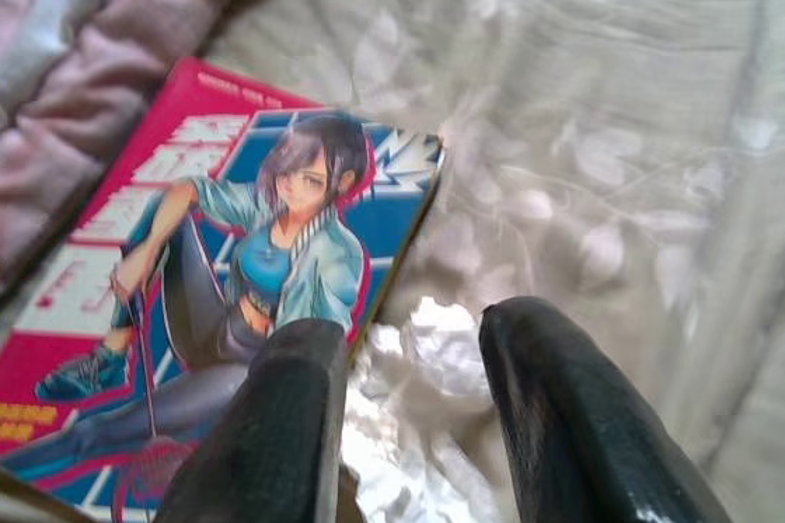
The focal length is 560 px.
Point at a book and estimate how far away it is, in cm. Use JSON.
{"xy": [257, 208], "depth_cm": 26.2}
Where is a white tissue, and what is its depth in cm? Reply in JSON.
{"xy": [428, 506], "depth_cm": 19.8}
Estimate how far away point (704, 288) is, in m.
0.252
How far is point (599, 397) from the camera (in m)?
0.066
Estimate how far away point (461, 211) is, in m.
0.263
